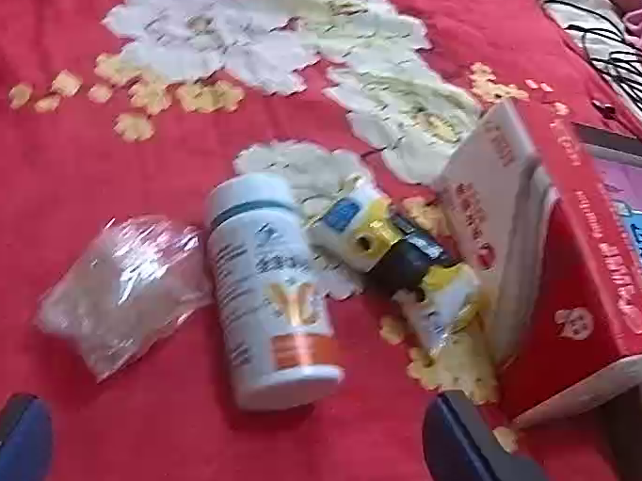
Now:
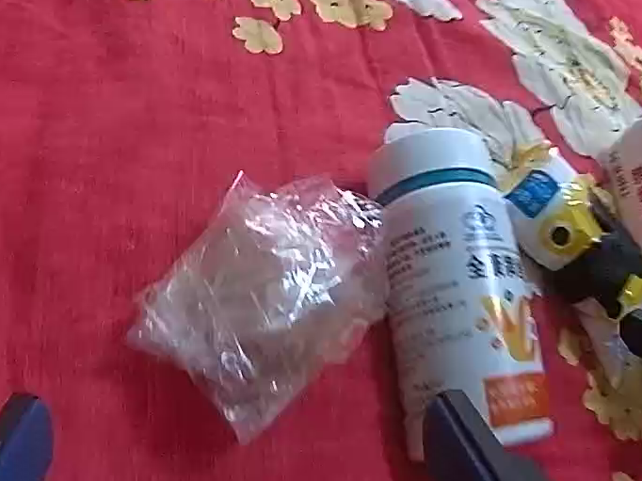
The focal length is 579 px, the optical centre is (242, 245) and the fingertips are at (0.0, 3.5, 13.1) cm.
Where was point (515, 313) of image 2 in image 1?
[295, 293]
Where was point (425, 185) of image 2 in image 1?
[234, 215]
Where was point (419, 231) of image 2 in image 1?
[228, 245]
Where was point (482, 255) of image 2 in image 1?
[268, 257]
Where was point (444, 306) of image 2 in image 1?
[243, 292]
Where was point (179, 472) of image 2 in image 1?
[68, 409]
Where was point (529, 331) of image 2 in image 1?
[311, 306]
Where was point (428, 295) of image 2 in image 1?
[233, 286]
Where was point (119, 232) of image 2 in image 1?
[33, 263]
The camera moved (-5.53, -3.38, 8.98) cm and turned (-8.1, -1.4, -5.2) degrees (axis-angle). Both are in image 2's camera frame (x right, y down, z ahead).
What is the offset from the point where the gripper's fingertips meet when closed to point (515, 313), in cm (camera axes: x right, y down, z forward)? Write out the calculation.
Same point in image 1: (295, 293)
Lens distortion: too large to triangulate
Depth by eye ≈ 16.4 cm
Right of the camera ≈ 8.4 cm
Down from the camera ≈ 2.1 cm
From the fingertips = (right, down, depth) - fingertips = (8.4, 2.1, 16.4) - (0.0, 3.5, 13.1) = (8.4, -1.4, 3.3) cm
Would the fingertips close on that exact spot? no
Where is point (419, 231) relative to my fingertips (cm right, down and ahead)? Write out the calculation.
Same point in image 1: (228, 245)
Lens distortion: small
Corrected for the turn = (228, 245) rotated by (8.1, 1.4, 5.2) degrees = (246, 162)
Shift in x = 246 - 419 = -173 px
Pixels from centre = 246 - 242 = 4 px
Depth = (focal length × move right - pixels from centre × move ahead) / shift = (579 × (-5.53) - 4 × 8.98) / (-173) = (-3201.87 - 35.92) / (-173) = -3237.79 / (-173) = 18.7 cm
Right of the camera ≈ 5.9 cm
Down from the camera ≈ -0.5 cm
From the fingertips = (right, down, depth) - fingertips = (5.9, -0.5, 18.7) - (0.0, 3.5, 13.1) = (5.9, -4.0, 5.6) cm
Would the fingertips close on that exact spot? no
